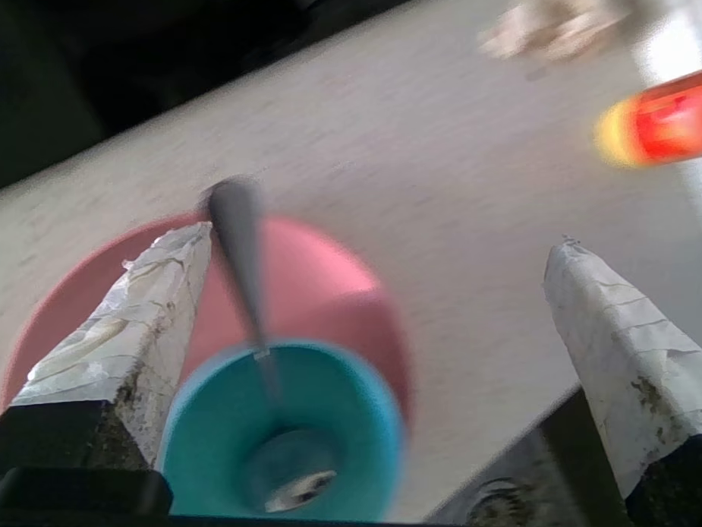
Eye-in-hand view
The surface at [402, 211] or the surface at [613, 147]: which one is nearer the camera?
The surface at [402, 211]
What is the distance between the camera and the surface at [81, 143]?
About 236 millimetres
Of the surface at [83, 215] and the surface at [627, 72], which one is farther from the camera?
The surface at [627, 72]
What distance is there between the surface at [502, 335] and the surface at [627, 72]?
About 224 millimetres
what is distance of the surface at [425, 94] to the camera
About 314 millimetres
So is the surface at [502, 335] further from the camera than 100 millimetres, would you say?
Yep
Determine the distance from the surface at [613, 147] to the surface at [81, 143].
About 344 millimetres
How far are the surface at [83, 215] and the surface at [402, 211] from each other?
About 178 millimetres
